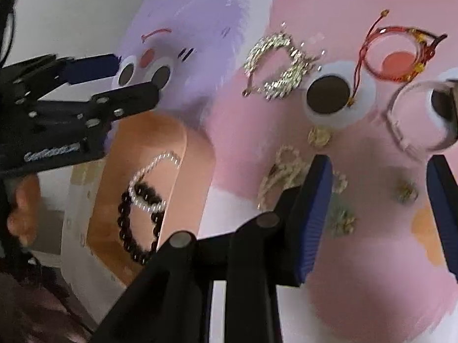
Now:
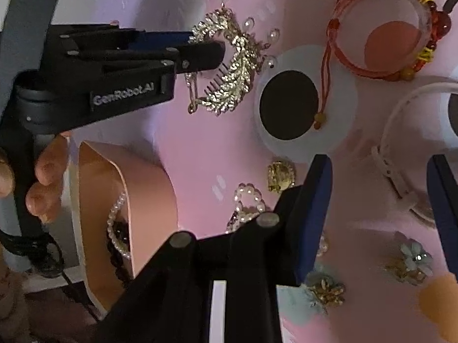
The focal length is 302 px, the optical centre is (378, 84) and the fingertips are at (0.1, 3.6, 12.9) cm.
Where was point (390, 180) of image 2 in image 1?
[395, 137]
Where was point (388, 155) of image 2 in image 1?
[393, 123]
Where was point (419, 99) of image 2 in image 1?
[414, 92]
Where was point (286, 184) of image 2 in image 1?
[322, 141]
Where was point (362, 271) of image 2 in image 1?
[371, 199]
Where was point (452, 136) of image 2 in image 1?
[433, 113]
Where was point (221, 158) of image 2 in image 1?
[267, 128]
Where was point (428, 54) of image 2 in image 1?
[420, 68]
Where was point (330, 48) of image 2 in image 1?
[361, 62]
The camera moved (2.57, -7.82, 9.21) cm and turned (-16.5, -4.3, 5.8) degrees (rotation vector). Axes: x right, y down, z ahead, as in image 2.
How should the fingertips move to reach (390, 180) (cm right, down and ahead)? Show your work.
Same point in image 1: (395, 137)
Lens distortion: small
Corrected for the turn = (395, 137) rotated by (16.5, 4.3, -5.8) degrees = (419, 46)
Disparity in y = 46 - 180 = -134 px
Pixels from centre = 46 - 84 = -38 px
Depth = (focal length * move down - pixels from centre * move ahead) / disparity = (302 * (-7.82) - (-38) * 9.21) / (-134) = (-2361.64 - (-349.98)) / (-134) = -2011.66 / (-134) = 15.0 cm
Right of the camera = (x - centre x) * depth / focal length = (390 - 378) * 15.0 / 302 = 0.6 cm
Down from the camera = (y - centre y) * depth / focal length = (180 - 84) * 15.0 / 302 = 4.8 cm
Offset = (right, down, depth) - fingertips = (0.6, 4.8, 15.0) - (0.1, 3.6, 12.9) = (0.5, 1.2, 2.1) cm
Between the fingers? no
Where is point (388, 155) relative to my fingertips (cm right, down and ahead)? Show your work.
Same point in image 1: (393, 123)
Lens distortion: small
Corrected for the turn = (393, 123) rotated by (16.5, 4.3, -5.8) degrees = (416, 33)
Disparity in y = 33 - 155 = -122 px
Pixels from centre = 33 - 84 = -51 px
Depth = (focal length * move down - pixels from centre * move ahead) / disparity = (302 * (-7.82) - (-51) * 9.21) / (-122) = (-2361.64 - (-469.71)) / (-122) = -1891.93 / (-122) = 15.5 cm
Right of the camera = (x - centre x) * depth / focal length = (388 - 378) * 15.5 / 302 = 0.5 cm
Down from the camera = (y - centre y) * depth / focal length = (155 - 84) * 15.5 / 302 = 3.6 cm
Offset = (right, down, depth) - fingertips = (0.5, 3.6, 15.5) - (0.1, 3.6, 12.9) = (0.4, 0.0, 2.6) cm
Between the fingers? no
